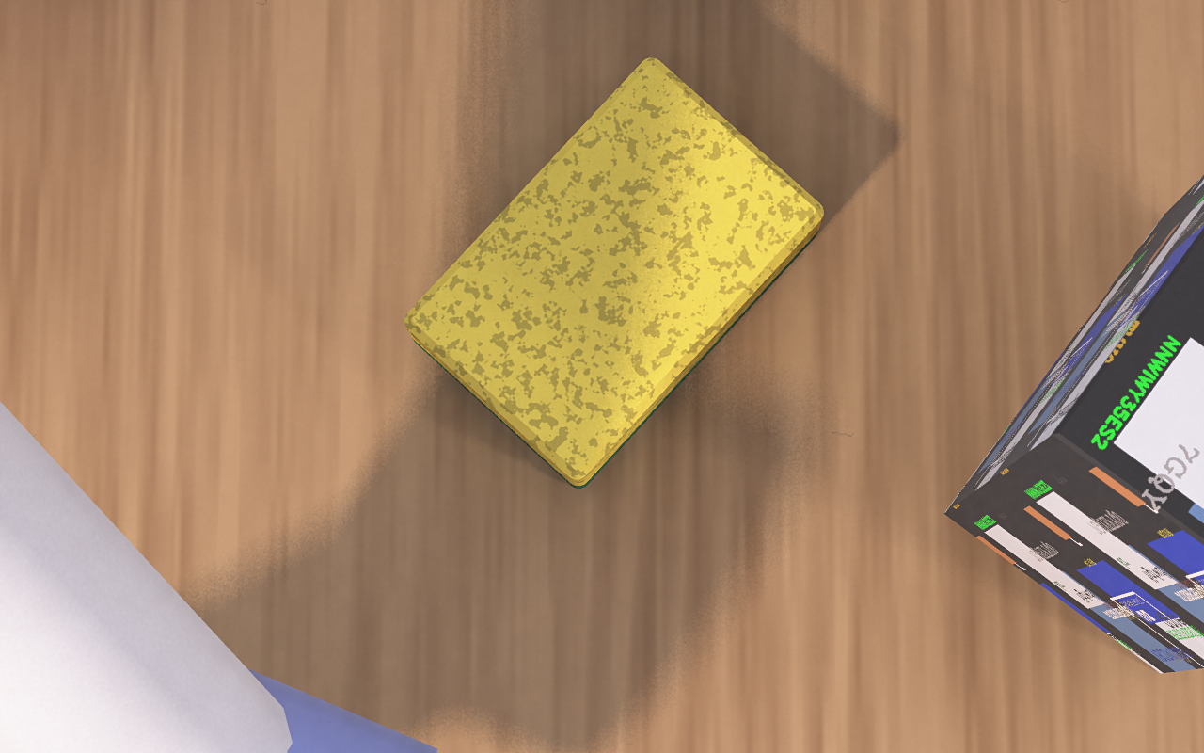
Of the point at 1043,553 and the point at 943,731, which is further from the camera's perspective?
the point at 943,731

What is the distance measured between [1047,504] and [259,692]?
162 mm

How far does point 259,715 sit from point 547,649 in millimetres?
125

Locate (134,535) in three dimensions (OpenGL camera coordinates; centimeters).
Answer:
(-11.2, -3.8, -64.3)

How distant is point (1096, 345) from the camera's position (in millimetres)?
533

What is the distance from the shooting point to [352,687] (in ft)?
2.093

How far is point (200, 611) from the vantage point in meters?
0.641

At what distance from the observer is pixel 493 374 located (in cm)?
62.1

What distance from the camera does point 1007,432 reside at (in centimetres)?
62.3

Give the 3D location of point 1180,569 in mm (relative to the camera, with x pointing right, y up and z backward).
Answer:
(109, -36, -503)

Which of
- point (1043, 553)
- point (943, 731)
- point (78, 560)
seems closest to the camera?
point (78, 560)

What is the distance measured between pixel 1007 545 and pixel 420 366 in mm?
147

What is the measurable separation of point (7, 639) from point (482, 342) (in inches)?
7.07

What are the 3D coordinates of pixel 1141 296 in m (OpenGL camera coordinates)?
(0.102, 0.015, -0.508)

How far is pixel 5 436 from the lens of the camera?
0.461m

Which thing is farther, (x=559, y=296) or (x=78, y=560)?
(x=559, y=296)

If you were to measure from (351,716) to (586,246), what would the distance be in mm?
132

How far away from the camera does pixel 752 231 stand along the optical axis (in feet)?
2.050

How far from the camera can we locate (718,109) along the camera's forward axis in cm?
65.5

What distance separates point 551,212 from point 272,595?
114mm

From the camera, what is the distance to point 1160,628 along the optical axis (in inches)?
22.74

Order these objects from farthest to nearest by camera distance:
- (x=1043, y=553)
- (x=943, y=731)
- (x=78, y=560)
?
1. (x=943, y=731)
2. (x=1043, y=553)
3. (x=78, y=560)

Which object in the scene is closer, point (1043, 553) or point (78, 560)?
point (78, 560)
